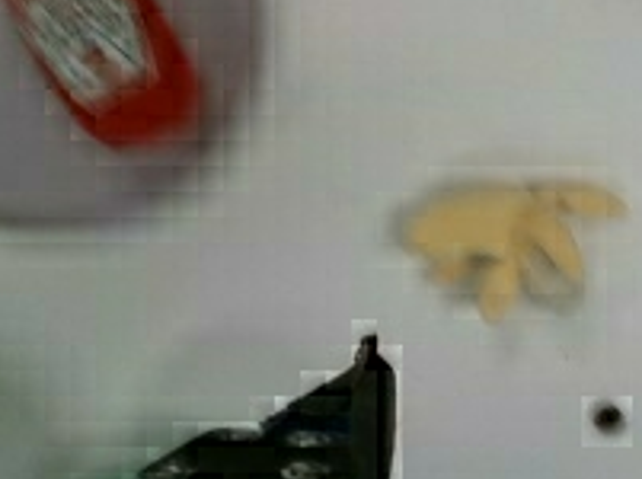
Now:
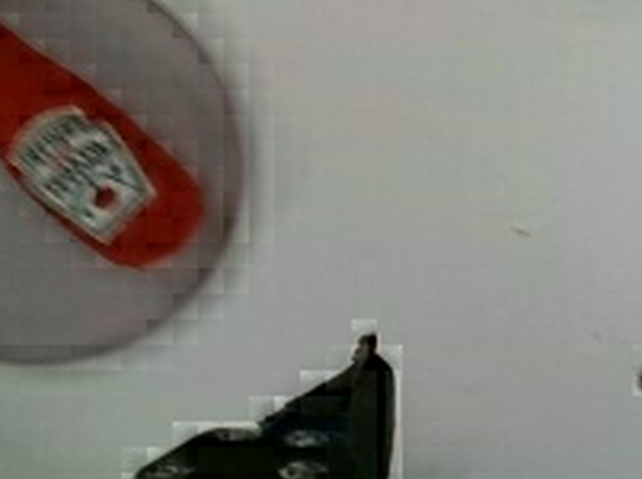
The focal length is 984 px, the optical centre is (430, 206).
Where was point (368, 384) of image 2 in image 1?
on the gripper
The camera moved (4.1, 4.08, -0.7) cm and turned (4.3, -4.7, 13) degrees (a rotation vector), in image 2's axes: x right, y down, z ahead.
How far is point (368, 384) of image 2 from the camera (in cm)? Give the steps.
Match in image 1: it moves with the camera, so can't triangulate
Depth ≈ 14.0 cm
